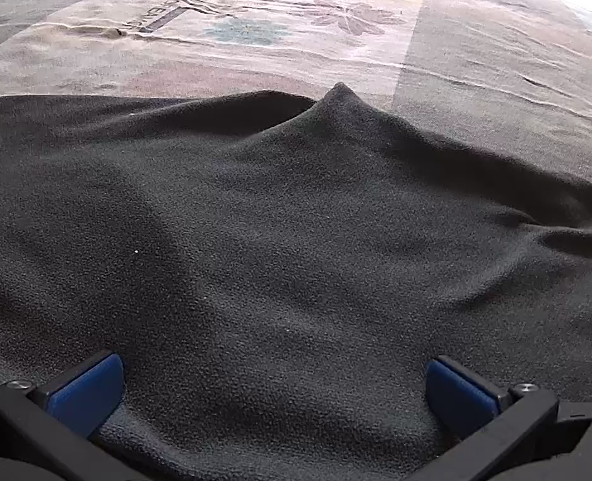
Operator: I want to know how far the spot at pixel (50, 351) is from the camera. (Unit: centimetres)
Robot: About 14 cm.
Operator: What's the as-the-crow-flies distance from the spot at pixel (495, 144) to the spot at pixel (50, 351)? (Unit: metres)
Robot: About 0.26 m.
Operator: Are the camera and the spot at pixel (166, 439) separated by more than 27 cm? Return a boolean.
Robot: False
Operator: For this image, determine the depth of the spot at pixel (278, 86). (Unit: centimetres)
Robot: About 30 cm.
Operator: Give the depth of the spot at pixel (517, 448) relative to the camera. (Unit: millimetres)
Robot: About 69 mm.
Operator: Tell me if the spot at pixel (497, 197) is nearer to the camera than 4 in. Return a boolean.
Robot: False
